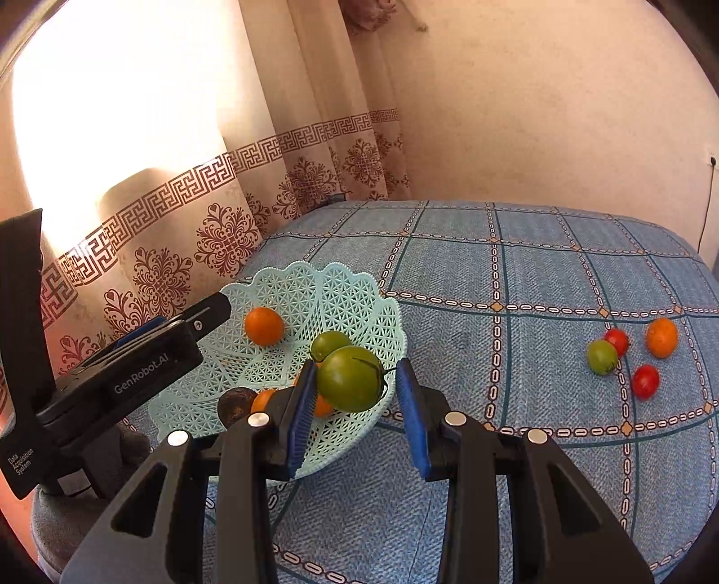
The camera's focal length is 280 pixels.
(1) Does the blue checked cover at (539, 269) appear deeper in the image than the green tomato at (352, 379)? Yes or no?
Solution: Yes.
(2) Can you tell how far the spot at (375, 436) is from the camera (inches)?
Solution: Roughly 7.0 inches from the viewpoint.
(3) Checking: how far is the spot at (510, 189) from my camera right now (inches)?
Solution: It's about 35.3 inches away.
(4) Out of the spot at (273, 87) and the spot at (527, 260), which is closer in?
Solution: It's the spot at (527, 260).
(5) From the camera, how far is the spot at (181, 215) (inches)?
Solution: 14.5 inches, roughly.
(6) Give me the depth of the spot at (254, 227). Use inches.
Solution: About 18.1 inches from the camera.
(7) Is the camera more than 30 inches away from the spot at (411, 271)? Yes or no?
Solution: No.
